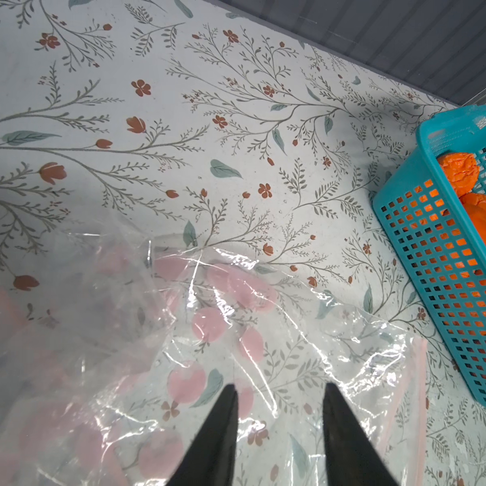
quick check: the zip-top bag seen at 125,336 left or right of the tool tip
left
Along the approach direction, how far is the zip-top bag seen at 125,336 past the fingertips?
7.6 centimeters
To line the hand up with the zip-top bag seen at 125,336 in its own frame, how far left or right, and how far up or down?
left: 10.4 centimeters, then down: 4.9 centimeters
